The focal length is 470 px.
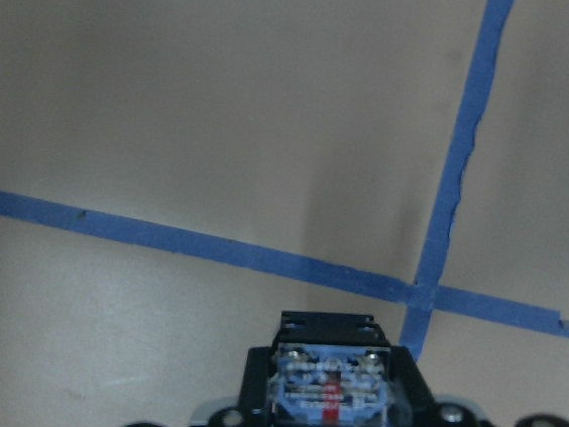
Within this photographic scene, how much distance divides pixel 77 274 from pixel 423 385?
0.450 feet

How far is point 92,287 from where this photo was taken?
18.9 cm

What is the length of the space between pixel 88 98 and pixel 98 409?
0.413 ft

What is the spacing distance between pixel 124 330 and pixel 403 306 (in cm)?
11.2

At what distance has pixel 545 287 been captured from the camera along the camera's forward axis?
18.1 centimetres

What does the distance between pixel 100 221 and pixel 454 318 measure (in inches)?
5.70

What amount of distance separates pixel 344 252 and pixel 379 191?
28 millimetres

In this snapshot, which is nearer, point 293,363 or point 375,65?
point 293,363

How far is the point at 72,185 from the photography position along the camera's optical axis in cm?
18.6

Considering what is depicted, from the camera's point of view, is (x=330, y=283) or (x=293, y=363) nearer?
(x=293, y=363)

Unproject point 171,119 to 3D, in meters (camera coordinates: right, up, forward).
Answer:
(-0.044, 0.036, 0.181)

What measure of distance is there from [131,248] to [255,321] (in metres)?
0.057

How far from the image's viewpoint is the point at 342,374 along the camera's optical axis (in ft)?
0.454

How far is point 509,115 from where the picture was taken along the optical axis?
17.5 centimetres

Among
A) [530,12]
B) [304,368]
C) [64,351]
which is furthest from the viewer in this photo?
[64,351]

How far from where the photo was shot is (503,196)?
178mm

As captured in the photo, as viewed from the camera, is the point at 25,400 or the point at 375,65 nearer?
the point at 375,65

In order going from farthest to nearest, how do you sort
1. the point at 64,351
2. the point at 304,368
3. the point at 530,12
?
the point at 64,351 > the point at 530,12 > the point at 304,368

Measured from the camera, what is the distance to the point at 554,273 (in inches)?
7.09

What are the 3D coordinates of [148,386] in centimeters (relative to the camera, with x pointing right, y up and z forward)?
(-5.5, -7.0, 19.3)

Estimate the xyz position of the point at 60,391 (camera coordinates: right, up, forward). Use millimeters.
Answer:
(-92, -73, 195)

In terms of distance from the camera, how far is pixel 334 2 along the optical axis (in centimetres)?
17.3

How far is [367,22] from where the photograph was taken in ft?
0.569
